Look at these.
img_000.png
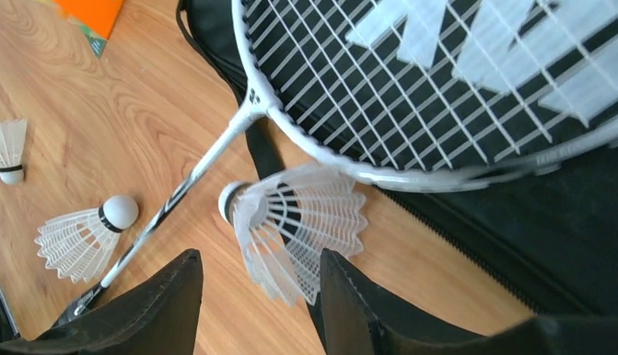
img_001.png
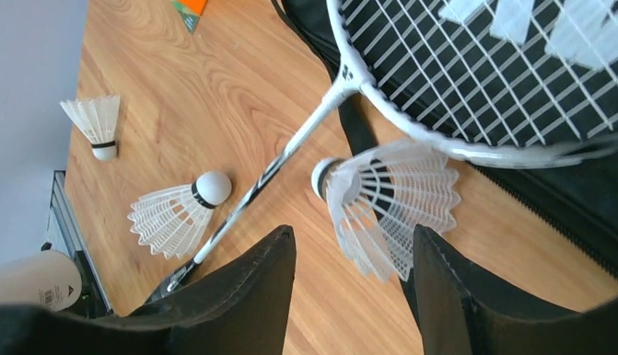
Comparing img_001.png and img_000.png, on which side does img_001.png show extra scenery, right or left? Left
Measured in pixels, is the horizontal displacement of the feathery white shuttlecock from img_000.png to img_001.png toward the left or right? Right
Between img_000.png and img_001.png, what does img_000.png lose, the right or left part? Left
